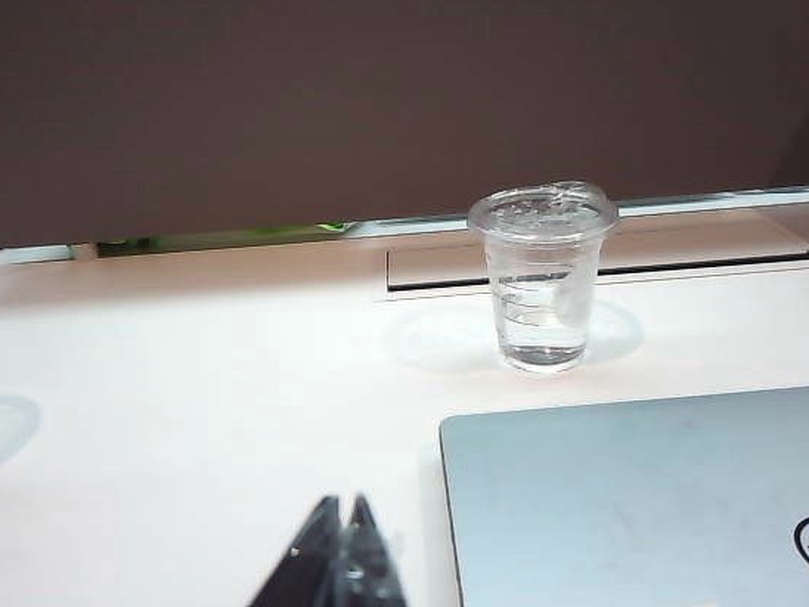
How far off are the gripper fingertips from the laptop? About 27.1cm.
With respect to the gripper, is the cup seen at [542, 234] located on the left or on the right? Right.
